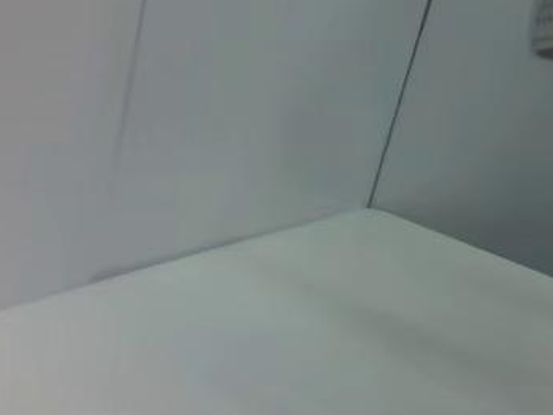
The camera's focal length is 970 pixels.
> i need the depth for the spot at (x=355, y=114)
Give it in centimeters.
around 82.3 centimeters
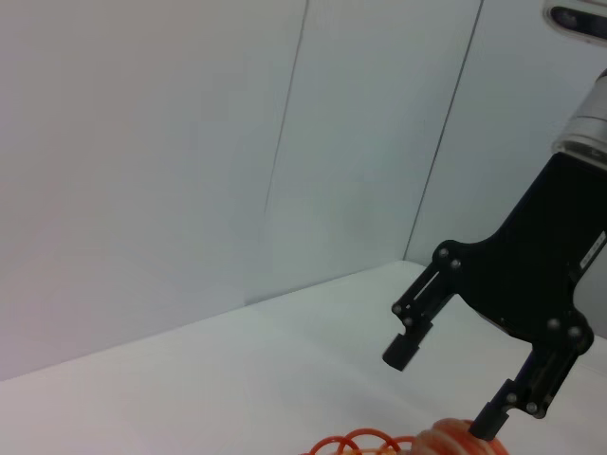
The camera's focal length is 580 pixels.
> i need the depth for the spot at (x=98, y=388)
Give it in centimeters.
around 42.9 centimeters
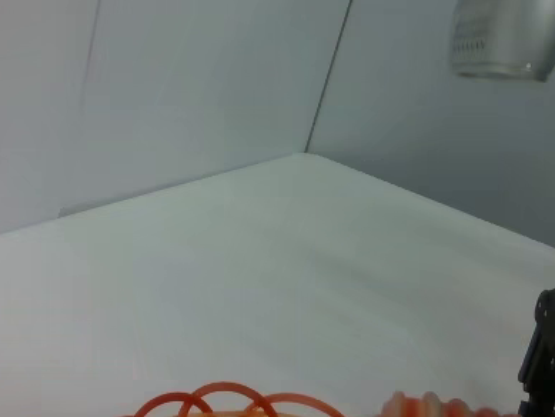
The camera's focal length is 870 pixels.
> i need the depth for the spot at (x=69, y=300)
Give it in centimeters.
around 50.1 centimeters
